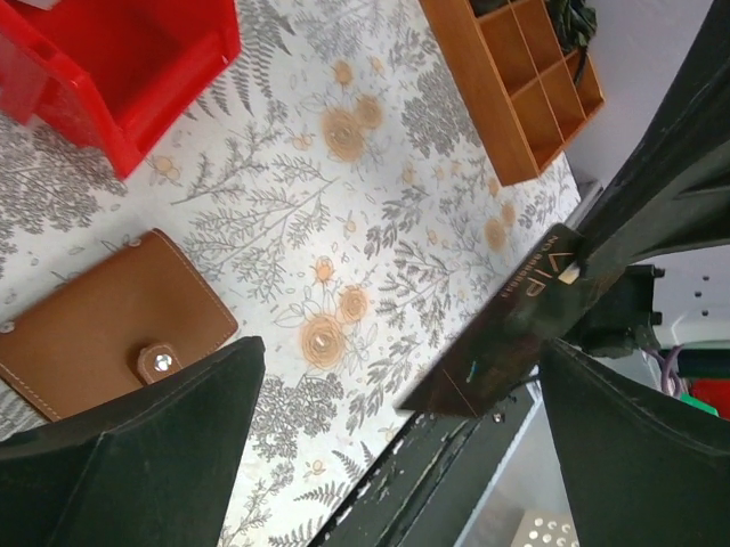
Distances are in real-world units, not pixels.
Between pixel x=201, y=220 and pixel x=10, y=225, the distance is 9.9 centimeters.
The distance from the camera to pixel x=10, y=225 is 26.6 centimeters.
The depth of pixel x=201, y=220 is 33.0 centimeters.
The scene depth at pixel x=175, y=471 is 9.4 centimeters.
